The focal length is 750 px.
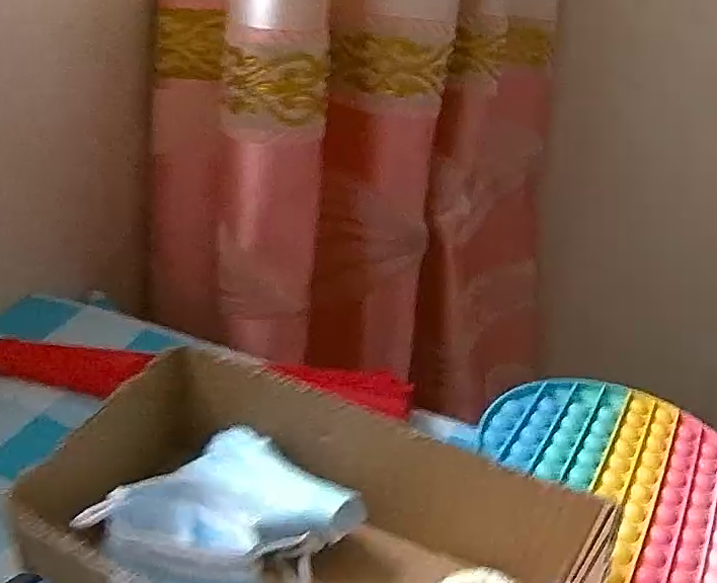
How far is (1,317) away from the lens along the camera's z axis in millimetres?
512

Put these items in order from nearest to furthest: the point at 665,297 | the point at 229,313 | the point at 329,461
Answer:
1. the point at 329,461
2. the point at 229,313
3. the point at 665,297

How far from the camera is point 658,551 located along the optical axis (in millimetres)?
368

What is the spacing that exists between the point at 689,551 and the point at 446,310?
17.05 inches

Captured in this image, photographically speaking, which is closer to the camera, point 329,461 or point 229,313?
point 329,461

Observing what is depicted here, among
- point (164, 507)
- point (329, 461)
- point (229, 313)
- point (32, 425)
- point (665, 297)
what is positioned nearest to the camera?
point (164, 507)

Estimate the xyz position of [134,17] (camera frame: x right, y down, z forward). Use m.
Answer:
(-0.178, -0.231, 0.575)

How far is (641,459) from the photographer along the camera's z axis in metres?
0.442

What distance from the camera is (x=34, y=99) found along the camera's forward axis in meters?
0.498

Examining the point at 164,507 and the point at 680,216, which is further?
the point at 680,216

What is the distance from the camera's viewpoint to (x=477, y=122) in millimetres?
721

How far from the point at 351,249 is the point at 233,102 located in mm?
174

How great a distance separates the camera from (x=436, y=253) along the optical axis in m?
0.756

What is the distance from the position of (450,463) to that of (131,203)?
0.432 metres

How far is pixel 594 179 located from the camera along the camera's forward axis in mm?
1029

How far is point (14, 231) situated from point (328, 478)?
1.031 feet

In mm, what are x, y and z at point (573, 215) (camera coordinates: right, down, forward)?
(309, -116, 1057)

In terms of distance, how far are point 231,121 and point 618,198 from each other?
2.255 feet

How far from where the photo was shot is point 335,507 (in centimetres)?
31.7

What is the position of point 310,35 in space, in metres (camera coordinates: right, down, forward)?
(-0.029, -0.169, 0.478)

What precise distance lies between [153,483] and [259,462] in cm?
5.6

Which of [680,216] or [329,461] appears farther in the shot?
[680,216]

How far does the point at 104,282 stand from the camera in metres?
0.642
